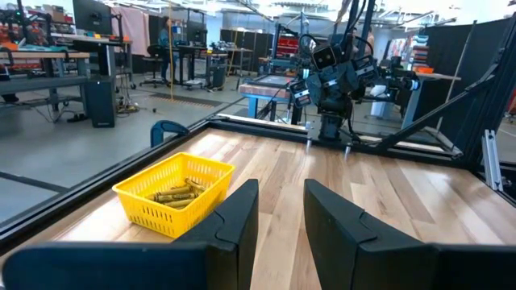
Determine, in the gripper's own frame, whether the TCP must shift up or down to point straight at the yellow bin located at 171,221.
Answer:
down
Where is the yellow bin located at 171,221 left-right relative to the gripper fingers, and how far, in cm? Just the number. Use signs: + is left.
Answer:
12.1
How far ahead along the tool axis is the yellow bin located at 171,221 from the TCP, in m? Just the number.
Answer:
0.177
